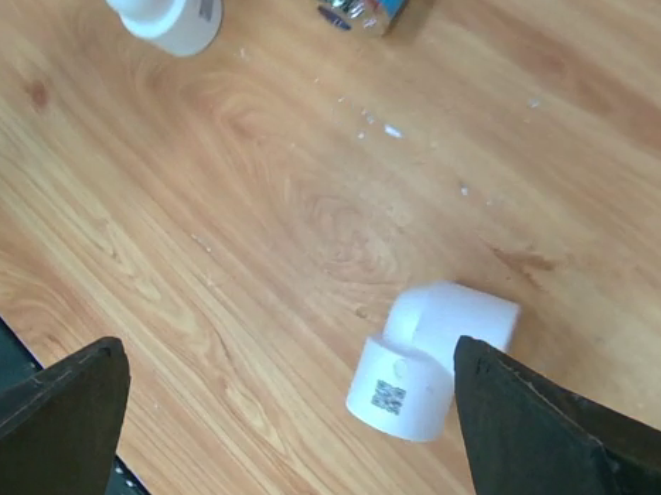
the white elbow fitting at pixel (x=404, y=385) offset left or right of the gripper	Right 4.5 cm.
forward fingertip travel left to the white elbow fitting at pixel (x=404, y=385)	2.6 cm.
